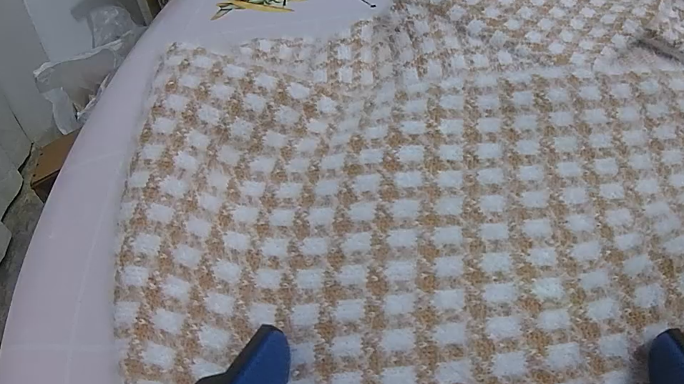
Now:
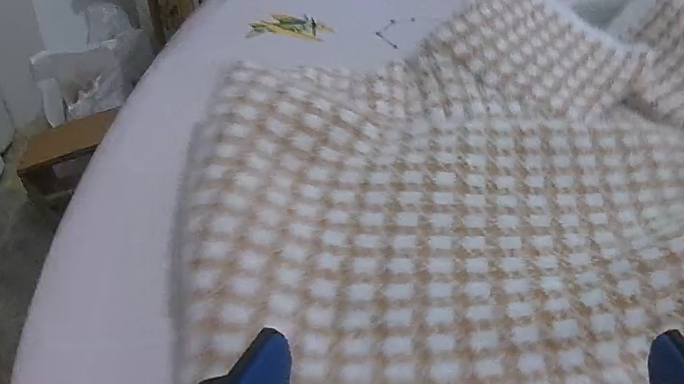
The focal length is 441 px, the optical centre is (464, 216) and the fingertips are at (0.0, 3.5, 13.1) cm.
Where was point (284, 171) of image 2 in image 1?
[220, 166]
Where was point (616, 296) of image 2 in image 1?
[634, 305]
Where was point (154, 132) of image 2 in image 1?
[113, 135]
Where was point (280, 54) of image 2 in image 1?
[243, 31]
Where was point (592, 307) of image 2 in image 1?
[600, 321]
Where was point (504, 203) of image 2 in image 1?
[487, 179]
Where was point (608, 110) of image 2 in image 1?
[621, 53]
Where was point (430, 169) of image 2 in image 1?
[392, 143]
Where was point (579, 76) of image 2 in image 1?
[583, 15]
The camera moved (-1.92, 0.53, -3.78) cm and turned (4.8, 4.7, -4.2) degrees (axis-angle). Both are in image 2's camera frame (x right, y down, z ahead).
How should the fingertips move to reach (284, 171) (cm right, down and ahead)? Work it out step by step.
Match in image 1: (220, 166)
Lens distortion: too large to triangulate
Depth by eye ≈ 15.8 cm
Right of the camera ≈ -6.9 cm
Down from the camera ≈ -1.7 cm
Offset = (right, down, depth) - fingertips = (-6.9, -1.7, 15.8) - (0.0, 3.5, 13.1) = (-6.9, -5.2, 2.7) cm
Would the fingertips close on that exact spot? no
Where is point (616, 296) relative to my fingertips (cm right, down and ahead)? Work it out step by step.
Match in image 1: (634, 305)
Lens distortion: small
Corrected for the turn = (634, 305) rotated by (-4.8, -4.7, 4.2) degrees = (589, 352)
Parallax in y = 352 - 296 = 56 px
Pixels from centre = 352 - 216 = 136 px
Depth = (focal length × move down - pixels from centre × move ahead) / parallax = (441 × 0.53 - 136 × (-3.78)) / 56 = (233.73 - (-514.08)) / 56 = 747.81 / 56 = 13.4 cm
Right of the camera ≈ 4.9 cm
Down from the camera ≈ 2.6 cm
Offset = (right, down, depth) - fingertips = (4.9, 2.6, 13.4) - (0.0, 3.5, 13.1) = (4.9, -0.9, 0.3) cm
Would the fingertips close on that exact spot? maybe
